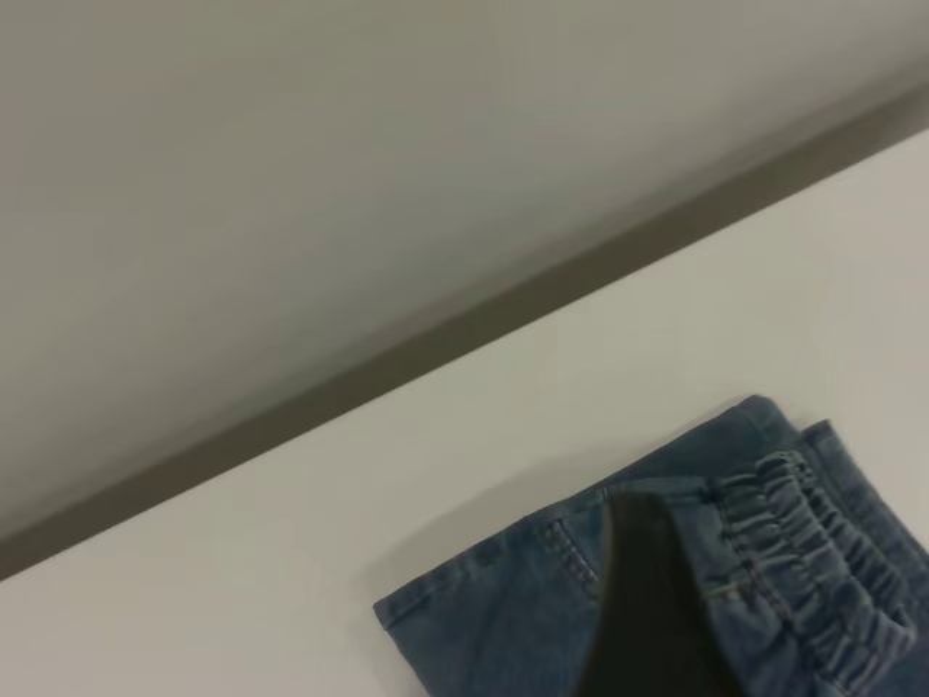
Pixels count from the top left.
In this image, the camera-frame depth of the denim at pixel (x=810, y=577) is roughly 47.6 cm.
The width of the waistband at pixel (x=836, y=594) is 6.7 cm.
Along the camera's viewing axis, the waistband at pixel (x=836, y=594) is 47.1 cm out.
